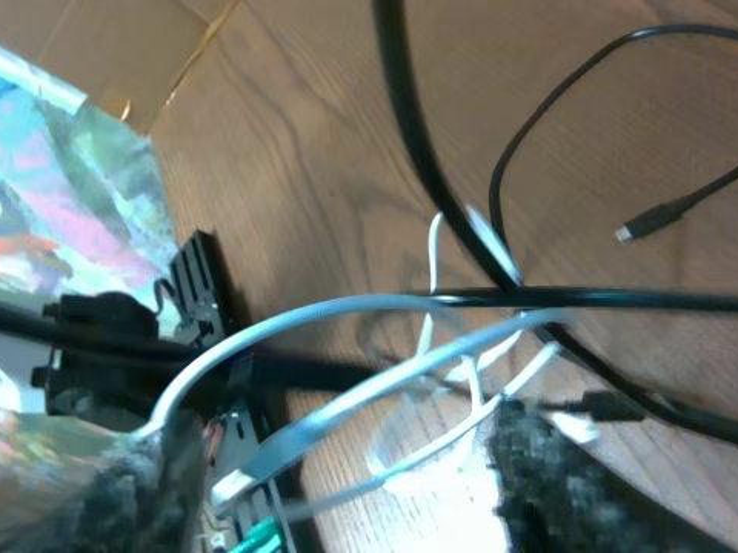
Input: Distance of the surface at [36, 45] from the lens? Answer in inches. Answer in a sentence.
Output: Looking through the camera, the surface at [36, 45] is about 27.3 inches away.
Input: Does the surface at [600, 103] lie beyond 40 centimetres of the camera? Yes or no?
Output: No
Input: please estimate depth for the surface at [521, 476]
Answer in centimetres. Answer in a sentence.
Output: The surface at [521, 476] has a depth from the camera of 7.9 centimetres.
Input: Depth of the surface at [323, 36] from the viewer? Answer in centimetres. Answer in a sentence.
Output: In camera coordinates, the surface at [323, 36] has a depth of 54.3 centimetres.
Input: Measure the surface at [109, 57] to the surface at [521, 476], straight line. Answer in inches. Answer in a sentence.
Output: Going straight from the surface at [109, 57] to the surface at [521, 476] covers 33.8 inches.
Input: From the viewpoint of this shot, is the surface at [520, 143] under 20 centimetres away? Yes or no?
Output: No
